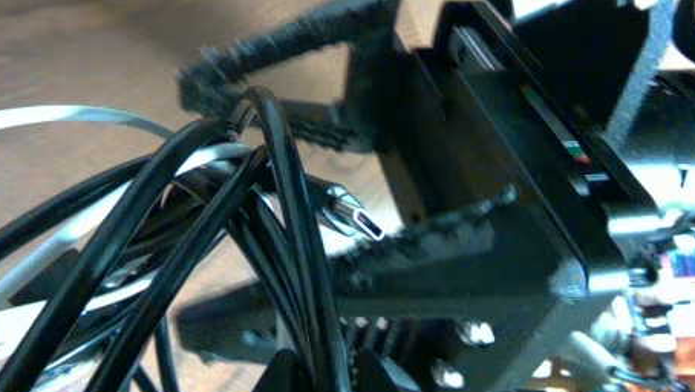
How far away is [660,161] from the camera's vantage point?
0.461 feet

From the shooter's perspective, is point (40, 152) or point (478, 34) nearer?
point (478, 34)

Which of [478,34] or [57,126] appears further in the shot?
[57,126]

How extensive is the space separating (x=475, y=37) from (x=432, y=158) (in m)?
0.041

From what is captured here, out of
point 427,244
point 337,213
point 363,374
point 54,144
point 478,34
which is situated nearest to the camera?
point 363,374

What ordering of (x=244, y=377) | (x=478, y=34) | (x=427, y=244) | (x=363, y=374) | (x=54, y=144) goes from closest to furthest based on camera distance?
(x=363, y=374) < (x=427, y=244) < (x=478, y=34) < (x=54, y=144) < (x=244, y=377)

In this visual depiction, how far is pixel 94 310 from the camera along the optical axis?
0.121 m

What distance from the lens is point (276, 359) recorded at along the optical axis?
86mm

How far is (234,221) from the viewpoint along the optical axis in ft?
0.396

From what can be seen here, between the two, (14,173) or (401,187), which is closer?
(401,187)

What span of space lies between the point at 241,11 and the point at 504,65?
34.5 centimetres

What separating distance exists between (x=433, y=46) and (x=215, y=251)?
0.780 feet

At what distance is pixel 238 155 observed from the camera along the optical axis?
13.1 centimetres

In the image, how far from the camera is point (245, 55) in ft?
0.537

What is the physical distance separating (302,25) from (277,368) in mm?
120

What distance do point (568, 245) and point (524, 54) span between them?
0.220 feet

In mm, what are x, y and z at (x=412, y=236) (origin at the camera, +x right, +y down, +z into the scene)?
(14, 9, 110)

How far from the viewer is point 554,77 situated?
13.5cm

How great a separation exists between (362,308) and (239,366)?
0.910ft

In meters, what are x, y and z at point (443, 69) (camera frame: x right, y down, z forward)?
(0.030, -0.040, 0.159)

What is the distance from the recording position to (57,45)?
0.282 metres

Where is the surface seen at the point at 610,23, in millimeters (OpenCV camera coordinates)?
(60, -39, 116)

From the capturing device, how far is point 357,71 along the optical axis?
17.8 centimetres
